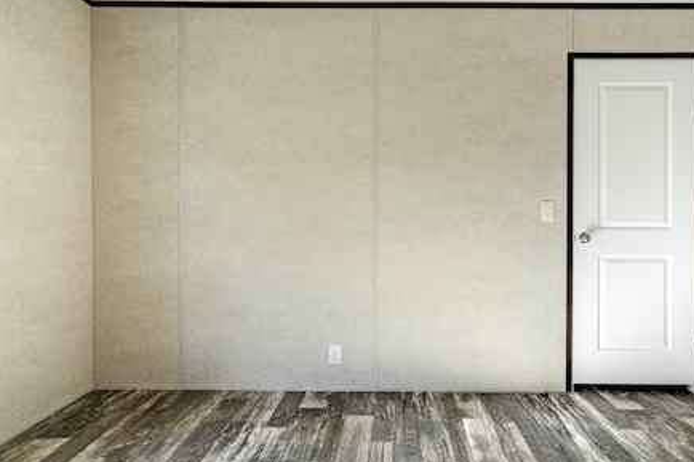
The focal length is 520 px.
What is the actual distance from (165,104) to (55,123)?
62cm

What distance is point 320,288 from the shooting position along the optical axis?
11.1ft

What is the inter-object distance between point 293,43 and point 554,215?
202cm

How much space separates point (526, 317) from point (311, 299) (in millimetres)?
1408

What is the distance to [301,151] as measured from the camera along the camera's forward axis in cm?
337

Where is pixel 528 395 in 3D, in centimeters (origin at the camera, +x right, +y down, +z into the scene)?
(117, 105, 322)

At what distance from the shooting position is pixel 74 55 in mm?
3338

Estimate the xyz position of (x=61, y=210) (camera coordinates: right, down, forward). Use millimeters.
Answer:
(-1674, -125, 3232)

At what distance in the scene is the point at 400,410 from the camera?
10.0ft

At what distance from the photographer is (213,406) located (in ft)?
10.4

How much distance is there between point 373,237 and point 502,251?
2.77 feet

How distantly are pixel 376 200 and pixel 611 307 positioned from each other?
1689mm

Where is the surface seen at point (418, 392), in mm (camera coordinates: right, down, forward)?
(469, 1043, 3321)

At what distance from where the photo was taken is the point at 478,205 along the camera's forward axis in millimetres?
3272

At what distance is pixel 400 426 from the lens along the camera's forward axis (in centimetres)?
282

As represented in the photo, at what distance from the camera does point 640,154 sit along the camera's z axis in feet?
10.5

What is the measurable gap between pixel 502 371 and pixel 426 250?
36.7 inches

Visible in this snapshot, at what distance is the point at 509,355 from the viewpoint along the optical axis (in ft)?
10.8
